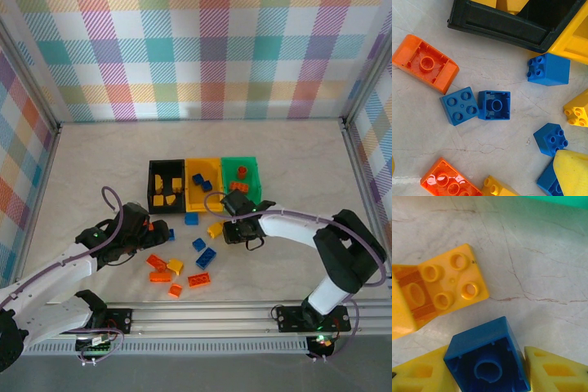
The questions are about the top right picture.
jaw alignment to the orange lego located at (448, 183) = Left: 1.0in / down: 3.2in
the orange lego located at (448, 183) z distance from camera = 6.5in
